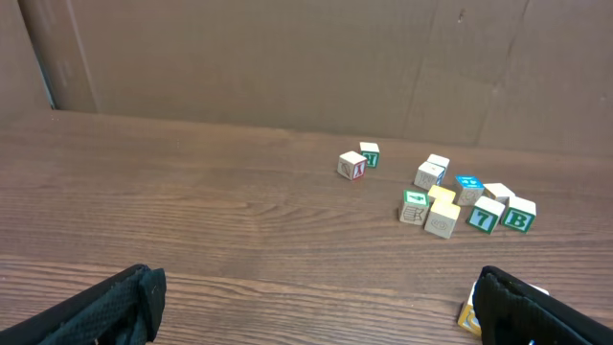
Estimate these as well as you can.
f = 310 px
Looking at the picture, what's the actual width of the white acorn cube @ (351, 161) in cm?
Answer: approx. 4.2 cm
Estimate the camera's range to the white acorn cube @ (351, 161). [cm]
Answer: approx. 46.0 cm
